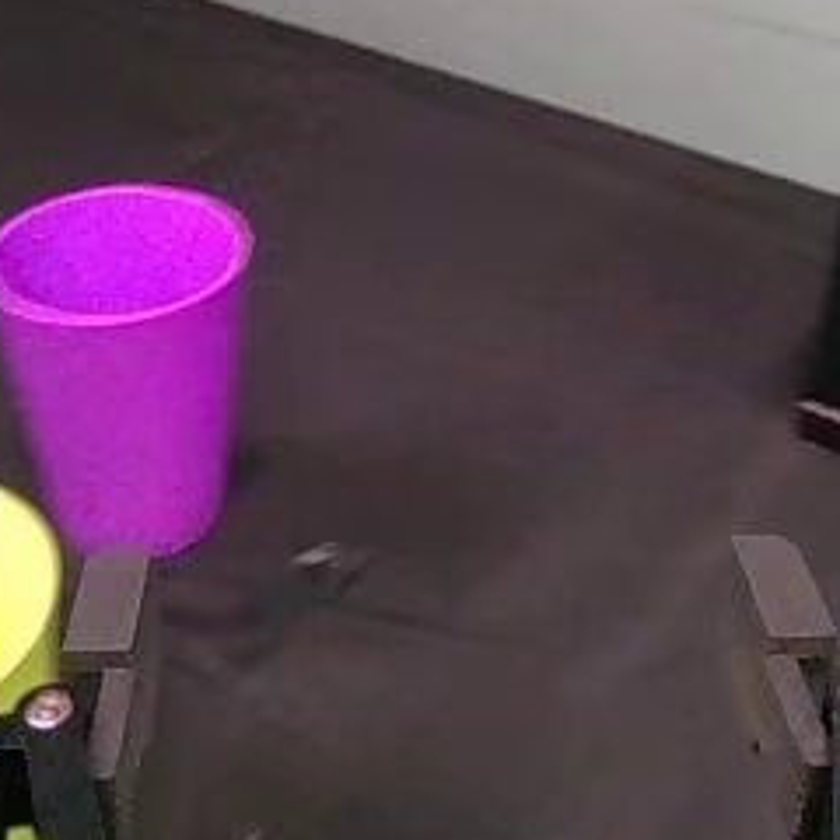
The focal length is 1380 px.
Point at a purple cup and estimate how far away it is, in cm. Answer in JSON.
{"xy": [110, 285], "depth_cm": 37.0}
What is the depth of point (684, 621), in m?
0.340
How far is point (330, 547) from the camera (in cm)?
36.1
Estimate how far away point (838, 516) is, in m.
0.373
